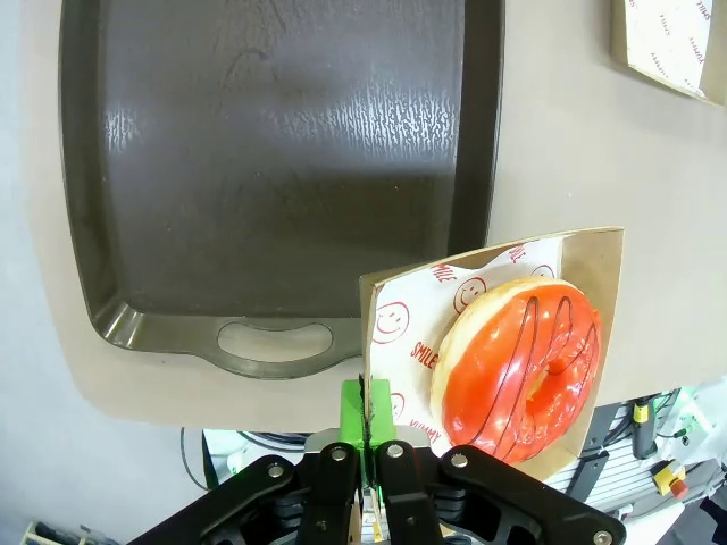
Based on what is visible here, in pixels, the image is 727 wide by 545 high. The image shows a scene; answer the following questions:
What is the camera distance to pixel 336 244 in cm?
28.3

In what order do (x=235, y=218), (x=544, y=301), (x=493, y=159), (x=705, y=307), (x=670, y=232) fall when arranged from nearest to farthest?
(x=544, y=301) < (x=493, y=159) < (x=235, y=218) < (x=670, y=232) < (x=705, y=307)

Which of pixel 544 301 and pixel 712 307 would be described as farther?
pixel 712 307

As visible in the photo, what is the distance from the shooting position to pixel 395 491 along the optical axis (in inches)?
3.29

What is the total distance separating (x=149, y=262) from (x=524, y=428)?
267mm

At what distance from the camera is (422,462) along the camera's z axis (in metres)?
0.100

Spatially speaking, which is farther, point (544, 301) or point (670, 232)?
point (670, 232)

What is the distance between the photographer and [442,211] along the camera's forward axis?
28.0 centimetres

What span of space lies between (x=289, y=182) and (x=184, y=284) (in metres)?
0.110

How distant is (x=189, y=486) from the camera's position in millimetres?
1479

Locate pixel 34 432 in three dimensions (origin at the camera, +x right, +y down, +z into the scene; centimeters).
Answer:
(-149.3, 69.9, 134.2)

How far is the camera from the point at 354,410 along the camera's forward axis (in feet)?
0.410

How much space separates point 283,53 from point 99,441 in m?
1.749

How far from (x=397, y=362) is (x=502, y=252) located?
60mm

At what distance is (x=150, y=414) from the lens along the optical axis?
33.5 cm

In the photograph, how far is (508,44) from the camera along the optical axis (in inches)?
9.40

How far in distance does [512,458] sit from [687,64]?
354 mm

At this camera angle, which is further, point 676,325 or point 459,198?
point 676,325

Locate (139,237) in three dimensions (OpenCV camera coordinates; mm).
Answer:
(-163, -29, 269)

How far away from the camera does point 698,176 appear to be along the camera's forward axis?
0.934 feet

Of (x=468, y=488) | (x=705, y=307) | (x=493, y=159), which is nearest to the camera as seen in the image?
(x=468, y=488)

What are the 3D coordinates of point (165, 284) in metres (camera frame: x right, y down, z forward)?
(-0.148, 0.005, 0.284)

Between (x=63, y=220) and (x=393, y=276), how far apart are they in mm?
275
